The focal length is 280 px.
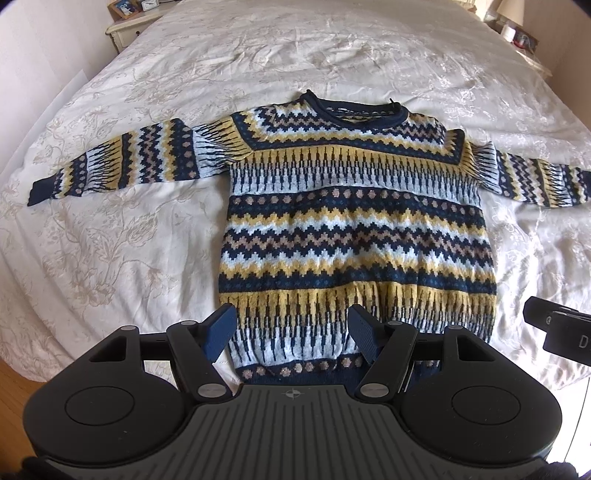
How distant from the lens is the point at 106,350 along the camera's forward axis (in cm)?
7.4

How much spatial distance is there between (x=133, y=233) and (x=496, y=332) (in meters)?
0.577

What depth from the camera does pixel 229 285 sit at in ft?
1.093

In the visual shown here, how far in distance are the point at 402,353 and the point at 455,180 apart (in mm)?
428

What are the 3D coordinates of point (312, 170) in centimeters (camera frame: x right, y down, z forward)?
(2.8, -12.0, 41.0)

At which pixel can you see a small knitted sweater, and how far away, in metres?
(354, 229), 0.374 metres

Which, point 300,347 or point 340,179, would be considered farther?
point 340,179

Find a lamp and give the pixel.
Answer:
(511, 11)

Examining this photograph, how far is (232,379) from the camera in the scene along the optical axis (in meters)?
0.302

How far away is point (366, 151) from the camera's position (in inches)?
16.76

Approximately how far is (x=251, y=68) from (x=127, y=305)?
23.54 inches

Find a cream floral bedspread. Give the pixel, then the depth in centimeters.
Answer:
(147, 240), 36.6 centimeters

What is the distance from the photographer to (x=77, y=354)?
0.928 ft

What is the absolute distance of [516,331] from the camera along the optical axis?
323 mm

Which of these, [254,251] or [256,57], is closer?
[254,251]

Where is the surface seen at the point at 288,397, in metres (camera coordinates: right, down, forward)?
(-0.001, 0.036, 0.060)

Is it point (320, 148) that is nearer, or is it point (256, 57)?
point (320, 148)

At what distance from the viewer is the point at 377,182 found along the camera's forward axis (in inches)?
15.63

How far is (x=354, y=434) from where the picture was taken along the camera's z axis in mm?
47

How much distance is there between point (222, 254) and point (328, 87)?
45.0 centimetres
